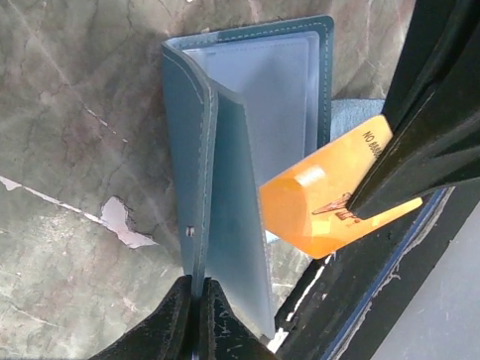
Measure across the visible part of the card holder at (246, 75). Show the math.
Real span ≈ 11.6 cm
Opposite edges: (247, 27), (247, 317)
Span in pixels = 317 - 27 = 290 px
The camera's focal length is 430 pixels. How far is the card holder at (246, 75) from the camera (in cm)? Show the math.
Distance from the camera = focal length * real span / span in pixels = 430 * 11.6 / 290 = 17.2 cm
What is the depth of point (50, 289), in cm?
18.1
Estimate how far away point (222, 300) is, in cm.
11.7
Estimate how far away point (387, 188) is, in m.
0.147
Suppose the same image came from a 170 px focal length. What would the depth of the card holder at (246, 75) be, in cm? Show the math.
Distance from the camera = focal length * real span / span in pixels = 170 * 11.6 / 290 = 6.8 cm
